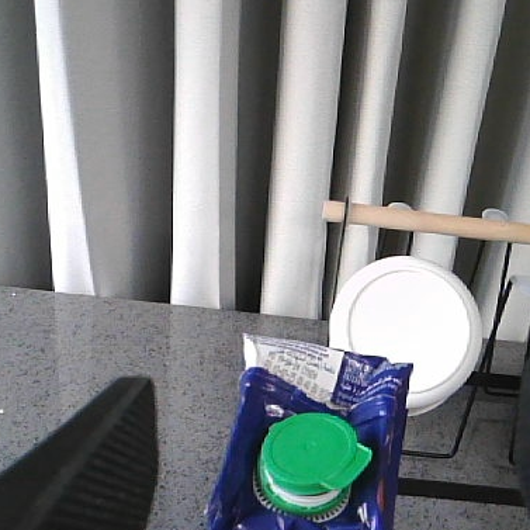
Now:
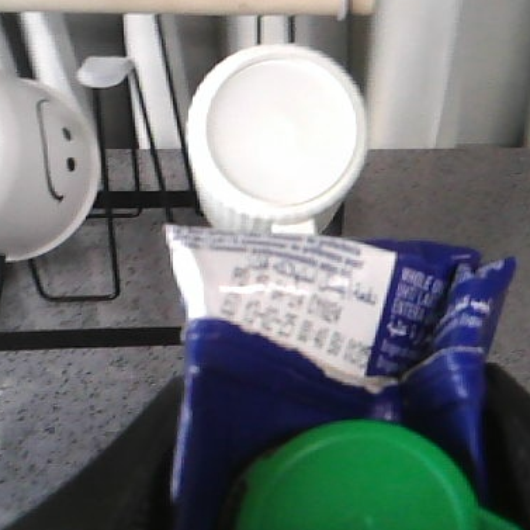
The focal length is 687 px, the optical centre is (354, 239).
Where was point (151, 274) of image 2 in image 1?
[460, 439]
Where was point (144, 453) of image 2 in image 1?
on the gripper
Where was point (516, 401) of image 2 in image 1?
on the gripper
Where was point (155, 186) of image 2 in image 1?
hidden
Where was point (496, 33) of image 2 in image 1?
out of view
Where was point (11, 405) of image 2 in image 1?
out of view
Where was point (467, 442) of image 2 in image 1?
on the gripper
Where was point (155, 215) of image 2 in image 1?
hidden
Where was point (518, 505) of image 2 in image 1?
on the gripper
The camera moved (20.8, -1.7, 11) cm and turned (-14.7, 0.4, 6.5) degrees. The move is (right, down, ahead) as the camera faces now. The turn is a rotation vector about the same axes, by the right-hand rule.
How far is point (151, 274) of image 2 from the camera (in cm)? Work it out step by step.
Same point in image 1: (460, 439)
Lens distortion: small
Without the rotation = (460, 439) rotated by (14.7, -0.4, -6.5) degrees = (463, 245)
Disparity in x = 463 - 151 = 312 px
Pixels from centre = 463 - 354 = 109 px
Depth = (focal length * move right - pixels from centre * move ahead) / disparity = (687 * 20.8 - 109 * 11) / 312 = (14289.6 - 1199) / 312 = 13090.6 / 312 = 42.0 cm
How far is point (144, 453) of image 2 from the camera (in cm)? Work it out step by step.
Same point in image 1: it moves with the camera, so can't triangulate
Depth by eye ≈ 8.7 cm
